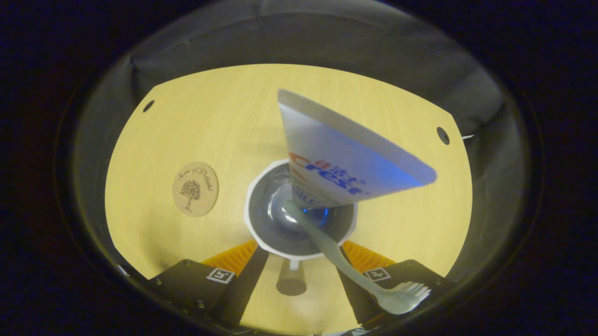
* **camera depth of the white cup at <256, 233>:** 0.087 meters
* **camera range gap the surface at <407, 251> over the surface at <363, 251>:** 0.062 meters
* **more distant of the surface at <239, 221> / the surface at <179, 134>:** the surface at <179, 134>
* **viewer distance to the wooden desktop at <196, 116>:** 0.218 meters
